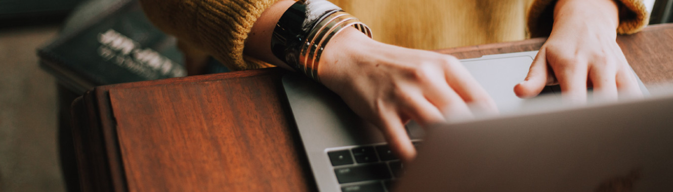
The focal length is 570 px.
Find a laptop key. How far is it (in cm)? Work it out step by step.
Location: (363, 173)
Edge pixels: (335, 174), (389, 172)
Apparent size = √((389 - 335)² + (174 - 172)²) = 54 px
Real size ≈ 3.9 cm
Depth = focal length × real size / apparent size = 570 × 3.9 / 54 = 41.2 cm
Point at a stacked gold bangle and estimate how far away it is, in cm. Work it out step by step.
Location: (324, 38)
Edge pixels: (297, 69), (350, 14)
Apparent size = √((350 - 297)² + (69 - 14)²) = 76 px
Real size ≈ 6.4 cm
Depth = focal length × real size / apparent size = 570 × 6.4 / 76 = 48.0 cm
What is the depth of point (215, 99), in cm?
45.4
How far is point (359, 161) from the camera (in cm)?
41.5
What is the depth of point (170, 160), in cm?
40.0
